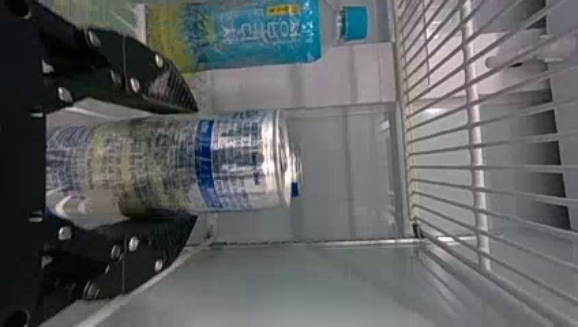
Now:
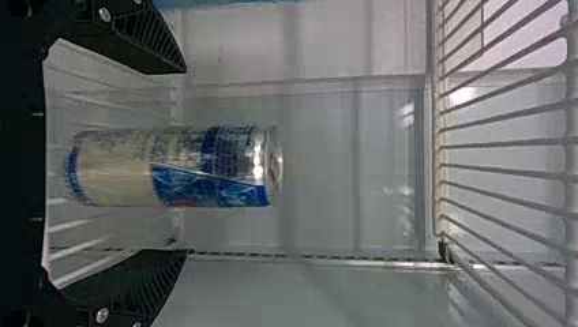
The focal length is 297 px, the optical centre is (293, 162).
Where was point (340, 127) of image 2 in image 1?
[335, 143]
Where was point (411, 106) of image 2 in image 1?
[386, 125]
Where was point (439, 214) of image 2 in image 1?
[412, 204]
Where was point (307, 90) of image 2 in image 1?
[309, 116]
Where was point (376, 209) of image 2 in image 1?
[366, 204]
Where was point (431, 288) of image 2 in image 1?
[407, 253]
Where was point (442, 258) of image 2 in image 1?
[415, 235]
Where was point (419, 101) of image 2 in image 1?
[392, 121]
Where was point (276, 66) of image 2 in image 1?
[284, 99]
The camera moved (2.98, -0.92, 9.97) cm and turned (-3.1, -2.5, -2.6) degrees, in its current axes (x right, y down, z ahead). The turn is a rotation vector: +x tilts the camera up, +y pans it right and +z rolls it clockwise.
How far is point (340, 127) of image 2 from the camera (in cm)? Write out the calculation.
In image 1: (335, 143)
Lens distortion: small
Without the rotation = (335, 143) rotated by (3.1, 2.5, 2.6) degrees = (350, 129)
Shift in x = 350 − 340 = 10 px
Pixels from centre = 350 − 293 = 57 px
Depth = (focal length × move right − pixels from centre × move ahead) / shift = (297 × 2.98 − 57 × 9.97) / 10 = (885.06 − 568.29) / 10 = 316.77 / 10 = 31.7 cm
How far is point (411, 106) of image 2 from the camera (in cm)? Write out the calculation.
In image 1: (386, 125)
Lens distortion: small
Without the rotation = (386, 125) rotated by (3.1, 2.5, 2.6) degrees = (403, 113)
Shift in x = 403 − 411 = -8 px, too small to triangulate
Depth by eye ≈ 31.5 cm
